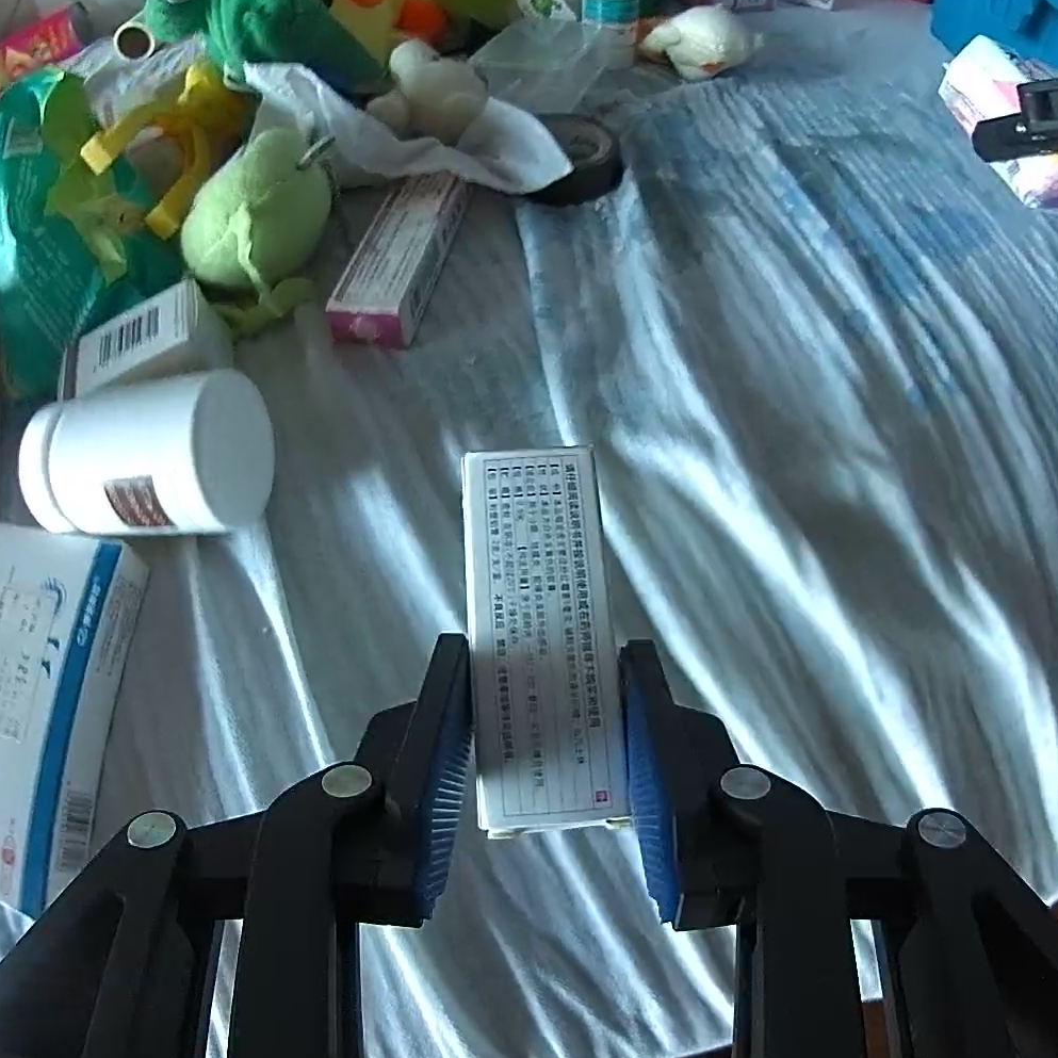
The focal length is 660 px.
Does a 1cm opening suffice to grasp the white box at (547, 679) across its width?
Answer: No.
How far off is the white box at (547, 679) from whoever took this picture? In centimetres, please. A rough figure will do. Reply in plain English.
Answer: Approximately 11cm.
